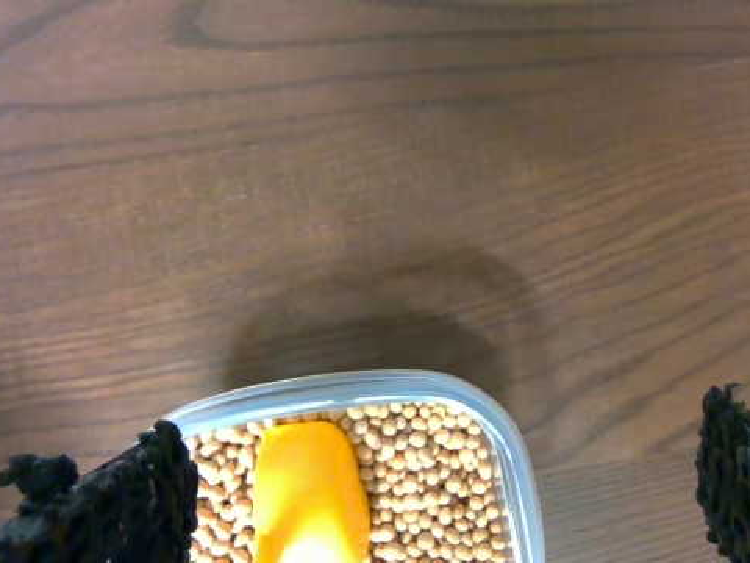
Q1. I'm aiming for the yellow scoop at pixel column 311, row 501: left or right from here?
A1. Easy: left.

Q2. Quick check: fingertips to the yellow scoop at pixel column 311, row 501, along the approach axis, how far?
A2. It's 0.058 meters.

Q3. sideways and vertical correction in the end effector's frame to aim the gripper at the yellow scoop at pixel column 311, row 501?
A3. You'd move 0.042 meters left and 0.075 meters down.

